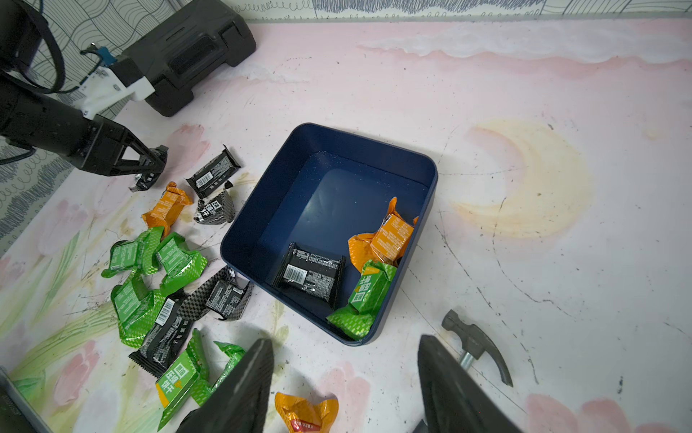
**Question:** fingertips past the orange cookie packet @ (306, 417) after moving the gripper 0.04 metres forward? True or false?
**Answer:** false

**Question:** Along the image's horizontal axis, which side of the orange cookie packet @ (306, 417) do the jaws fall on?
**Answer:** right

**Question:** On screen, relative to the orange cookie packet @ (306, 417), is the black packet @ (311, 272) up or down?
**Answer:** up

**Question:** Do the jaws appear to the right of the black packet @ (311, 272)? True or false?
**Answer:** true

